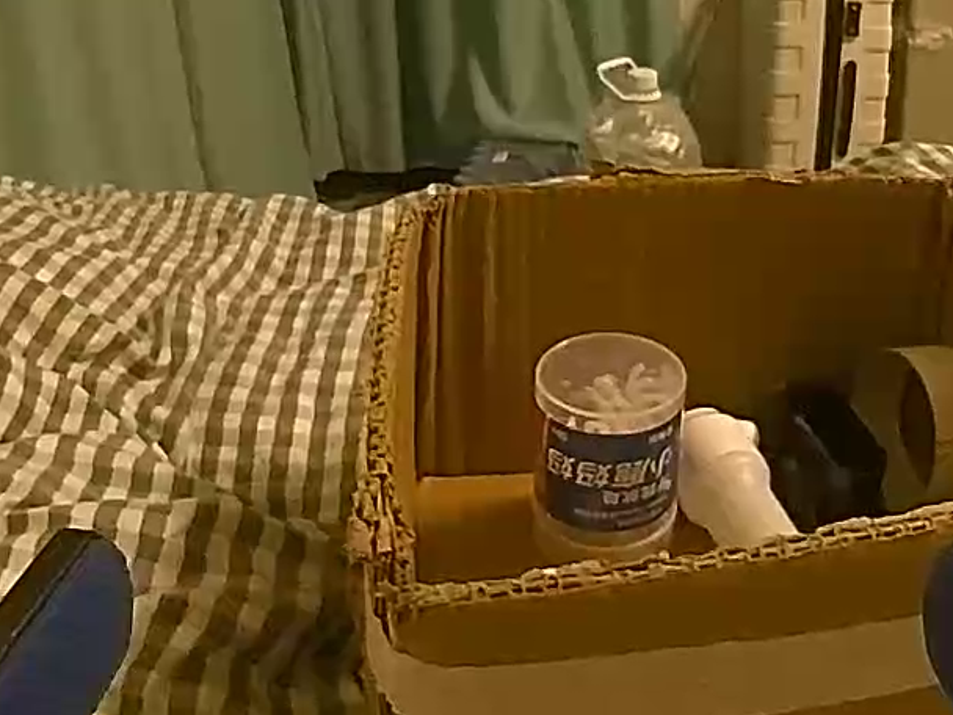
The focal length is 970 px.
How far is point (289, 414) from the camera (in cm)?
48.1
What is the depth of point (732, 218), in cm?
41.9
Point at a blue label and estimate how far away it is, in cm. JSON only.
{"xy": [607, 446], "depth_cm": 35.7}
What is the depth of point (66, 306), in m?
0.460
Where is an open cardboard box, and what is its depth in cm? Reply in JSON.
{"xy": [767, 668], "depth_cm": 21.5}
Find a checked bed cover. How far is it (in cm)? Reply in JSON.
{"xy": [93, 386], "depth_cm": 44.3}
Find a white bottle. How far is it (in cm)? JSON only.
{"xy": [732, 483], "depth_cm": 39.9}
